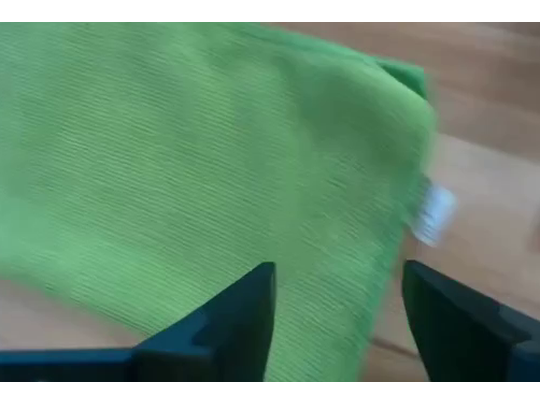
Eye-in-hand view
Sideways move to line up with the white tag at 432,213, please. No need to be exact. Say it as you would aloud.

Four centimetres right.

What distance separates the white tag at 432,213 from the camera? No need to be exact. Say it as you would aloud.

Fourteen centimetres.

